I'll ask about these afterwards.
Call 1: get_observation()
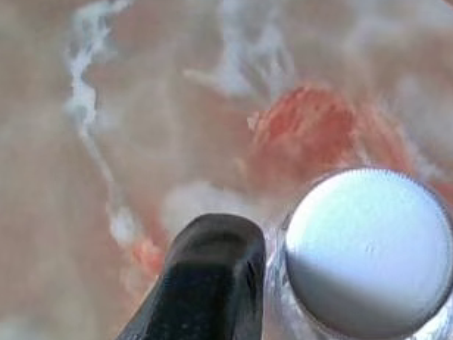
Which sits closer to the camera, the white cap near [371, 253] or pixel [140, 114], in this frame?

the white cap near [371, 253]

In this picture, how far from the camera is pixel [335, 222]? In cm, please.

9.6cm

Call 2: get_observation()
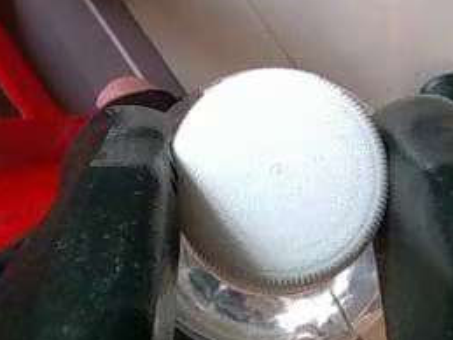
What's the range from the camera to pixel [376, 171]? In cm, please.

8.6cm

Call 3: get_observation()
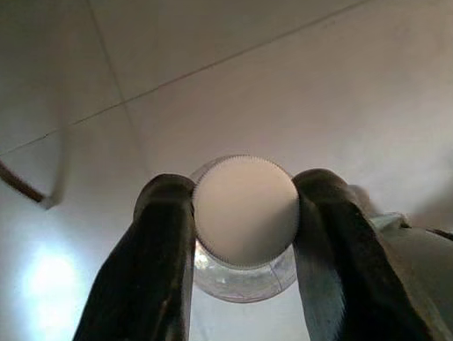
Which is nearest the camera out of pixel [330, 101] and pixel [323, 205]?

pixel [323, 205]

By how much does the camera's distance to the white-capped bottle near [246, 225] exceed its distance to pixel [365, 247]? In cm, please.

2.3cm

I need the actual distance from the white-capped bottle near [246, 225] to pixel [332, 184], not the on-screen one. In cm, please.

2.4cm

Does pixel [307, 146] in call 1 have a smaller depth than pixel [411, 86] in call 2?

yes

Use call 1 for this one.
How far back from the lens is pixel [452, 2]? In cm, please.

25.1cm

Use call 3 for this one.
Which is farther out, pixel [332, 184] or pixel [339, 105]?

pixel [339, 105]

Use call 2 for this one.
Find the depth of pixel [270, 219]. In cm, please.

8.6cm

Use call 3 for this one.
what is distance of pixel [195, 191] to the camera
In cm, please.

9.0cm

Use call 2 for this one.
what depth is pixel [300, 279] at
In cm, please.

8.6cm

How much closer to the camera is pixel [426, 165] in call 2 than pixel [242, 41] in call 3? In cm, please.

58.1cm

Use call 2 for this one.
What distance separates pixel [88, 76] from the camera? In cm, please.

70.8cm

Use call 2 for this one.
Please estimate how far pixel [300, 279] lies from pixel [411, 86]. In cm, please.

58.7cm

